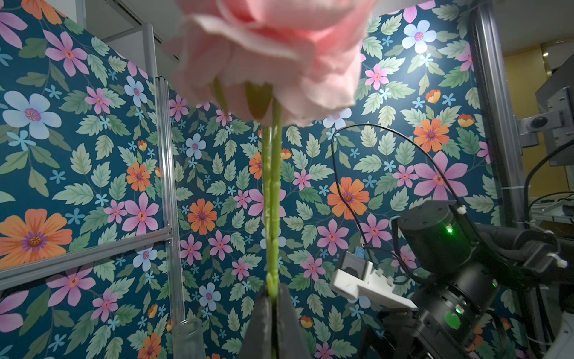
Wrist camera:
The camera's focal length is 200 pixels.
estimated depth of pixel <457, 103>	55.3 cm
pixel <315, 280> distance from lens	63.6 cm
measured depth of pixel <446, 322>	20.9 cm
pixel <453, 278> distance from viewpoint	23.2 cm
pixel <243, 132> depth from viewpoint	69.8 cm
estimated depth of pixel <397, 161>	58.5 cm
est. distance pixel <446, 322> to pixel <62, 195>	71.0 cm
